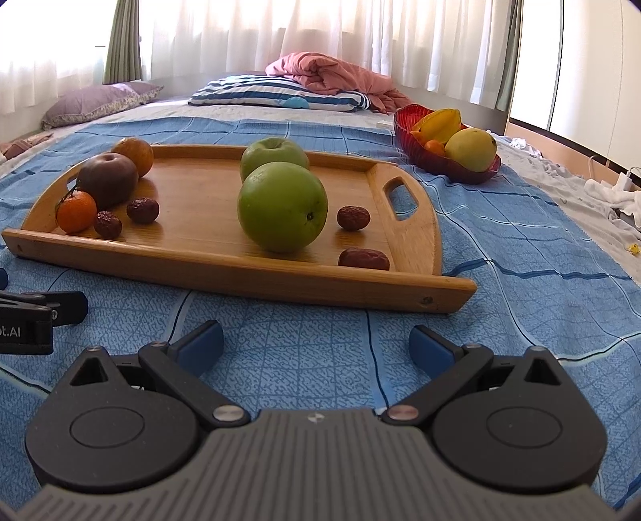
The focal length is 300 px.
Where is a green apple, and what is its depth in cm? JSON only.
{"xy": [281, 198], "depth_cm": 17.1}
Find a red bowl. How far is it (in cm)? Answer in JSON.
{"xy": [437, 165], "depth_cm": 43.5}
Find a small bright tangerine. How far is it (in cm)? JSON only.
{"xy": [76, 212], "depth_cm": 18.3}
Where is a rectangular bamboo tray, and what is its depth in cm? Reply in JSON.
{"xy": [190, 255], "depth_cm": 15.6}
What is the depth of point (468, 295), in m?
0.163
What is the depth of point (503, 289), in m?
0.191
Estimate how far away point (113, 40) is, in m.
1.017
